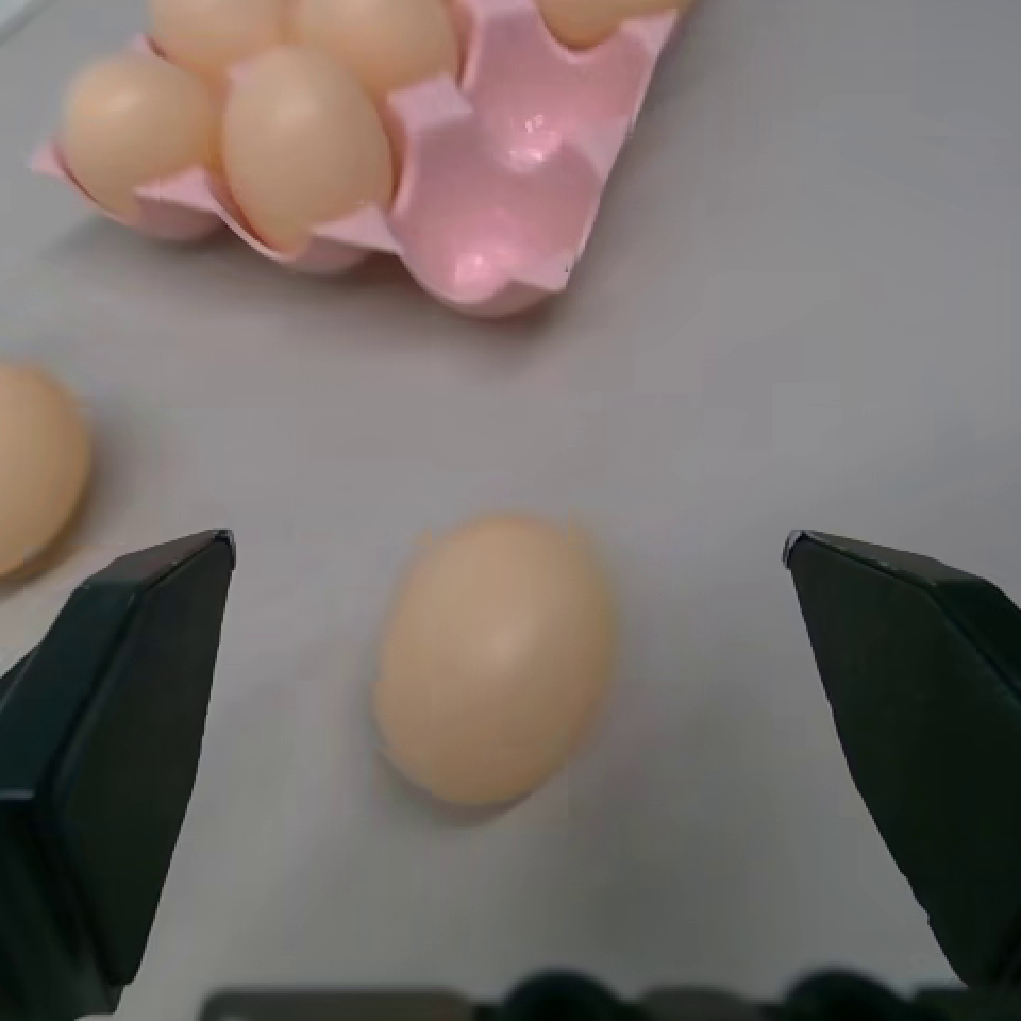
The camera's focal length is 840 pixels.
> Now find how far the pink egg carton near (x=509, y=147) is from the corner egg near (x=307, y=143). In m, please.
0.066
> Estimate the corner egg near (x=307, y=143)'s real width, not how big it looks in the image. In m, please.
0.038
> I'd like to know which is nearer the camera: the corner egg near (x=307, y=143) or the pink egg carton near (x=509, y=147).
corner egg
